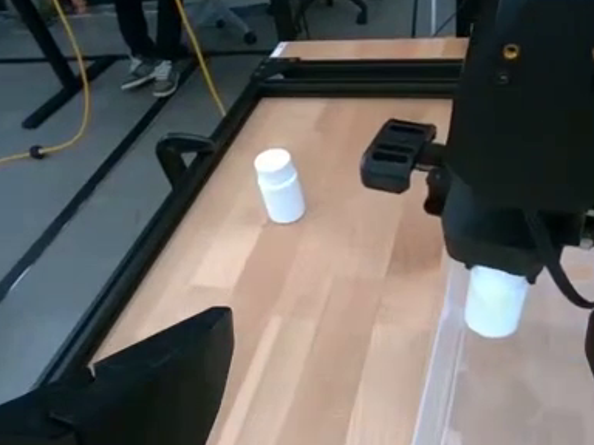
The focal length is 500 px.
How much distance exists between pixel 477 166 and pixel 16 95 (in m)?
3.685

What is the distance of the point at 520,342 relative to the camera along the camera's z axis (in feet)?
1.230

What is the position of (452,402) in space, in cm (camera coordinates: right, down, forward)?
(11.4, 13.3, 35.3)

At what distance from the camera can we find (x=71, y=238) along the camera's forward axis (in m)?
2.112

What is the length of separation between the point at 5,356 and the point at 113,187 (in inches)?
33.84

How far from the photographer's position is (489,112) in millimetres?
163

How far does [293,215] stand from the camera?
0.534 metres

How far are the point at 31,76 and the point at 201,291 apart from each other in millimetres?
3543

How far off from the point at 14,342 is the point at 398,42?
1.614 m

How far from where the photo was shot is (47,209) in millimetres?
2300

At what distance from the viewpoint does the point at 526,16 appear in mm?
142

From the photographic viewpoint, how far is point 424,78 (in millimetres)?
677

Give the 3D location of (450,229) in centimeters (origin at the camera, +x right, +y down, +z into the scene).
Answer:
(7.6, 0.3, 24.1)

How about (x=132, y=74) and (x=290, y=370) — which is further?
(x=132, y=74)

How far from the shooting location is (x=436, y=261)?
0.455 meters

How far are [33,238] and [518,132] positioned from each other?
2.307 metres

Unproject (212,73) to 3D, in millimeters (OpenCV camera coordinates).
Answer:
(-477, -860, 3001)

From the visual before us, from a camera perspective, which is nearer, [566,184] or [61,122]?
[566,184]

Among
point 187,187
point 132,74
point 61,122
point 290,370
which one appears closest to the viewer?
point 290,370

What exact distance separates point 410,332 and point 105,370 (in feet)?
1.172

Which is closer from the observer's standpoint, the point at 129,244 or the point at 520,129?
the point at 520,129

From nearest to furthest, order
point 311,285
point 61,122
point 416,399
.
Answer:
1. point 416,399
2. point 311,285
3. point 61,122

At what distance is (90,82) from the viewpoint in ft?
10.640
